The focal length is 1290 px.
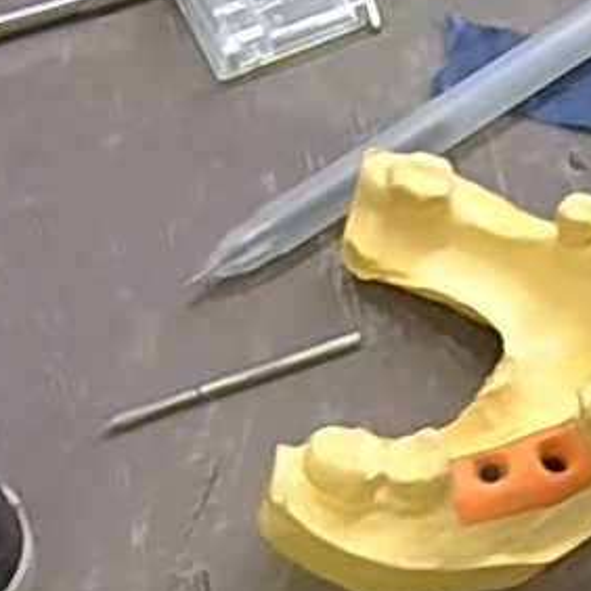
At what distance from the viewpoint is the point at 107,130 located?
24.6 cm

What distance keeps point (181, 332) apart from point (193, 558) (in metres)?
0.041

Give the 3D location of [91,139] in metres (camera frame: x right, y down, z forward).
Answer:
(-0.039, -0.030, 0.245)

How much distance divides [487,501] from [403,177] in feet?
0.193

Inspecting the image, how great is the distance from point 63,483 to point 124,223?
0.050 meters

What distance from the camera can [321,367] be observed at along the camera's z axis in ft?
0.729

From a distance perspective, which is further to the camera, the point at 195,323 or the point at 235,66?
the point at 235,66

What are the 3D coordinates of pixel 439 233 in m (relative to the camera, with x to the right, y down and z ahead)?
(0.024, -0.011, 0.220)

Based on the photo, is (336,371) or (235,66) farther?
(235,66)

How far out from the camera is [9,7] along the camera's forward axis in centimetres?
26.1

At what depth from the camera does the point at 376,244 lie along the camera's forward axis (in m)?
0.221

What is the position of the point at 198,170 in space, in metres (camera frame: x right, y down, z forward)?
(-0.018, -0.024, 0.242)

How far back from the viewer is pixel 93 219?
0.236 metres

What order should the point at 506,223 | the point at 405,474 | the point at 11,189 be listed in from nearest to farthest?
the point at 405,474, the point at 506,223, the point at 11,189

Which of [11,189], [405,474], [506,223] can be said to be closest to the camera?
[405,474]

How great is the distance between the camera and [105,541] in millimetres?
207

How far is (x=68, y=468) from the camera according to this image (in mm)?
212

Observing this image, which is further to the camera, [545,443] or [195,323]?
[195,323]

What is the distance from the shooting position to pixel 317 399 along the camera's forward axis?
0.721ft

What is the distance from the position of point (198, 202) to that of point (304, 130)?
1.03 inches

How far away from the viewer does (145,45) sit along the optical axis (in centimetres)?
25.7

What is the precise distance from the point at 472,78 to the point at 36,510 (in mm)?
116

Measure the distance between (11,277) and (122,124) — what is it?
0.125ft
